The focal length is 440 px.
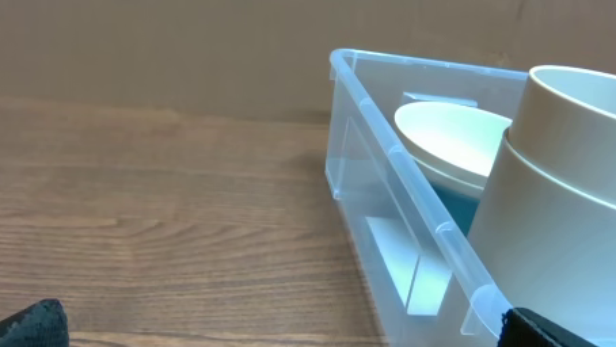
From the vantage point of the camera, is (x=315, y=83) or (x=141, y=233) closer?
(x=141, y=233)

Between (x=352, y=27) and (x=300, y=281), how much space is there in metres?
0.36

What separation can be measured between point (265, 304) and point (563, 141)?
22.6 centimetres

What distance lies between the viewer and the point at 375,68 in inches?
18.92

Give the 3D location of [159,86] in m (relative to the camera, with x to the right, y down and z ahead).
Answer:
(-0.200, -0.118, 0.581)

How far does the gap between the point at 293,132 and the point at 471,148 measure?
9.50 inches

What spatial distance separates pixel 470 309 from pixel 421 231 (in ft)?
0.19

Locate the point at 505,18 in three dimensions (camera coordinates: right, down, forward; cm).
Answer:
(26.4, -20.8, 59.8)

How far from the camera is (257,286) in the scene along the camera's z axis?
13.46 inches

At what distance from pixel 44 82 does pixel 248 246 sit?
0.39 m

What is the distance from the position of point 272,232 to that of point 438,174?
0.507 ft

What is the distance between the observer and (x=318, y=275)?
1.198 feet

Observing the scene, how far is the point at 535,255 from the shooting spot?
212 mm

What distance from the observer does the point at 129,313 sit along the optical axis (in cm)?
29.8

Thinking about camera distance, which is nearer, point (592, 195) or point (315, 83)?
point (592, 195)

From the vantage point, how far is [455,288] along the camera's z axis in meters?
0.20

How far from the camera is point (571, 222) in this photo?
0.20 m

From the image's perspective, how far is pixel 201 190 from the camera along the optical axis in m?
0.44

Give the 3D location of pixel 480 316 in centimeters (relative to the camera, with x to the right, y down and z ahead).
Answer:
(6.7, 5.5, 17.4)

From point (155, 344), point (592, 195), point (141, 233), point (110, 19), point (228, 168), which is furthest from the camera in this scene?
point (110, 19)

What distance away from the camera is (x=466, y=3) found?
58.1 centimetres

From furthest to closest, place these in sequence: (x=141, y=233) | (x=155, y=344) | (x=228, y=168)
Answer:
(x=228, y=168)
(x=141, y=233)
(x=155, y=344)
